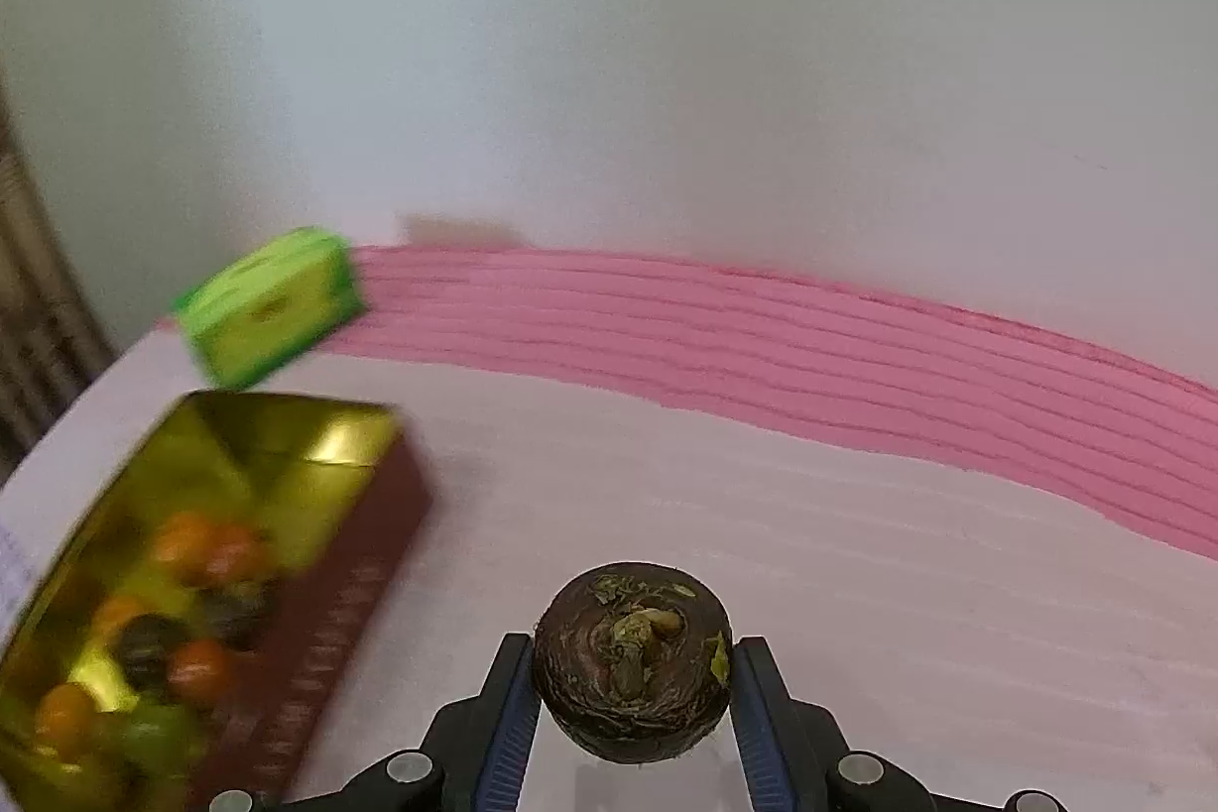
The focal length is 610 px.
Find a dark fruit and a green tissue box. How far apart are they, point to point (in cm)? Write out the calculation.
Dark fruit: at (631, 642), depth: about 10.8 cm
Green tissue box: at (268, 306), depth: about 34.3 cm
Difference across the image: about 28.8 cm
Depth difference = 34.3 - 10.8 = 23.5 cm
Straight-line distance = sqrt(difference across the image^2 + depth difference^2) = sqrt(28.8^2 + 23.5^2) = 37.2 cm
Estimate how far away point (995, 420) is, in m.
0.272
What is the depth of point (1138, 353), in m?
0.293
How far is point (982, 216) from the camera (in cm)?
29.3
